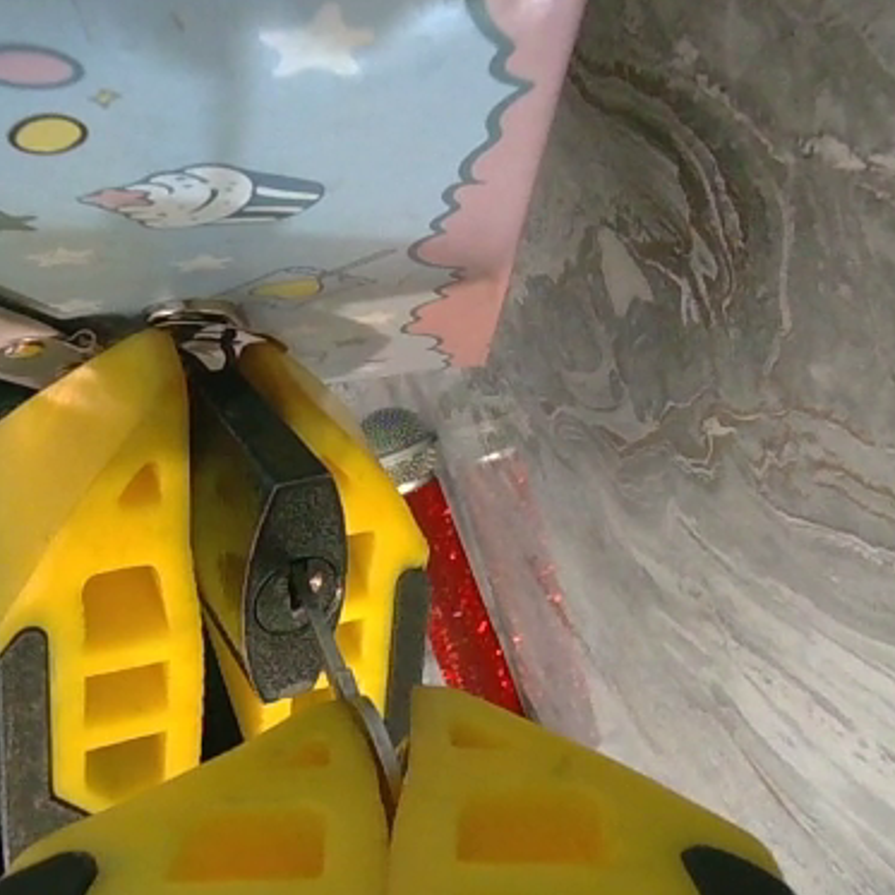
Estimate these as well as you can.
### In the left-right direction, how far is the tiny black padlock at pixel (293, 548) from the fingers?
Roughly 1.1 cm to the left for the tiny black padlock at pixel (293, 548).

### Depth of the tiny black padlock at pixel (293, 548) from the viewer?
The depth is 11.0 cm.

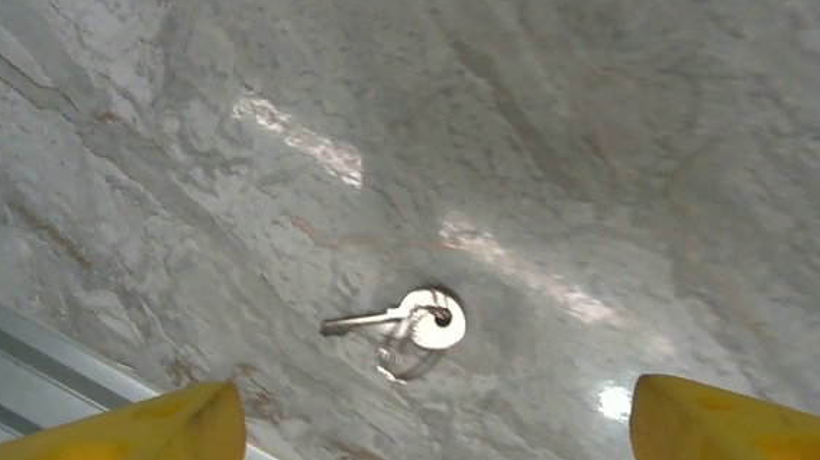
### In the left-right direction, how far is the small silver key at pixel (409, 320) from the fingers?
Roughly 0.7 cm to the left for the small silver key at pixel (409, 320).

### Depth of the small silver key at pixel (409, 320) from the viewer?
The depth is 14.8 cm.

